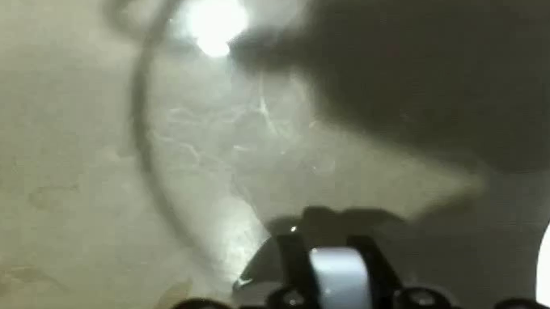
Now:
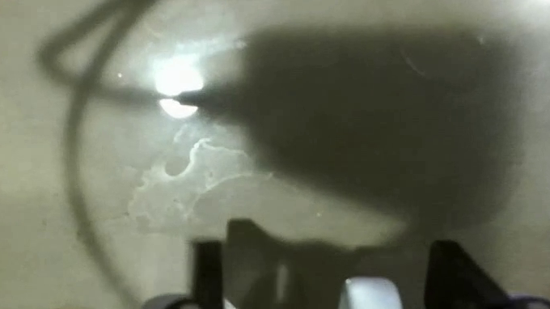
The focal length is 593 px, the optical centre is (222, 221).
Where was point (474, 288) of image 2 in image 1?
on the gripper
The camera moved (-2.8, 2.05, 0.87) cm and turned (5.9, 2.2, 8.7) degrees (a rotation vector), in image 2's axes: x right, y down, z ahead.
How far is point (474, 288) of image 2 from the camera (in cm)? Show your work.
Match in image 1: it moves with the camera, so can't triangulate
Estimated depth ≈ 13.9 cm
